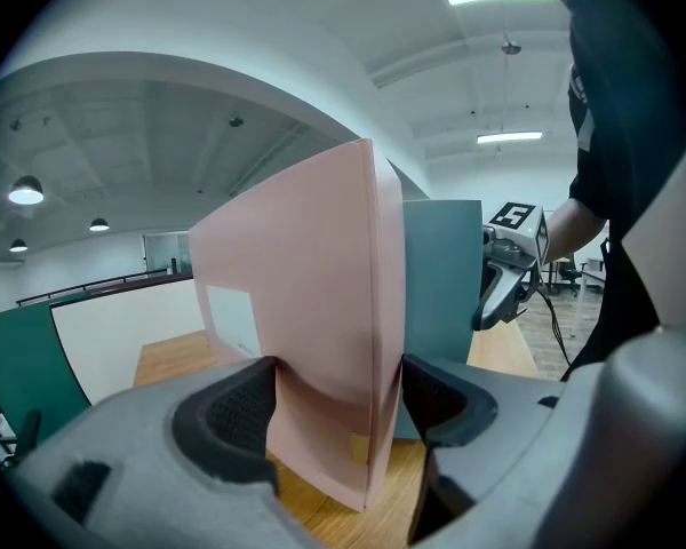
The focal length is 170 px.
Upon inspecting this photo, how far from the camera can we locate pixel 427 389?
6.5 cm

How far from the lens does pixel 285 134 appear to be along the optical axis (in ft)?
9.192

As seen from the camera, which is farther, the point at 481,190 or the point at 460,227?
the point at 481,190

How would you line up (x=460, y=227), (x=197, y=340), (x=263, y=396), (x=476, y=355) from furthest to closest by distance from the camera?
(x=197, y=340) > (x=476, y=355) > (x=460, y=227) > (x=263, y=396)

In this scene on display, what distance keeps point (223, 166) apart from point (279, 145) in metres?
1.726

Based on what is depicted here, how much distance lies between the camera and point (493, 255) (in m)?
0.181

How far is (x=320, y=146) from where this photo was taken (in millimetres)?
3389

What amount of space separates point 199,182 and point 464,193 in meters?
7.277

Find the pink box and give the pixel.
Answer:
[305,313]

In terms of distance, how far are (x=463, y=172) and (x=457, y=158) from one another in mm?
384

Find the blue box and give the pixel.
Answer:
[440, 278]

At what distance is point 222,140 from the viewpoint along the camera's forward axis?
2531mm

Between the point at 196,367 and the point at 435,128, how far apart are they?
4376mm

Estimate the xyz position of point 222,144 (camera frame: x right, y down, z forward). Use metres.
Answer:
(-2.552, -2.774, 2.660)

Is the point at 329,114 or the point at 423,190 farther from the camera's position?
the point at 423,190

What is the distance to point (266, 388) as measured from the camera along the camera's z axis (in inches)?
2.84

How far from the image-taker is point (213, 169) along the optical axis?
11.458ft

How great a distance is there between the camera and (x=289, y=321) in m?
0.077

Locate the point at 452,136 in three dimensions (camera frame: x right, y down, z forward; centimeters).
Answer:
(228.0, -283.5, 264.4)
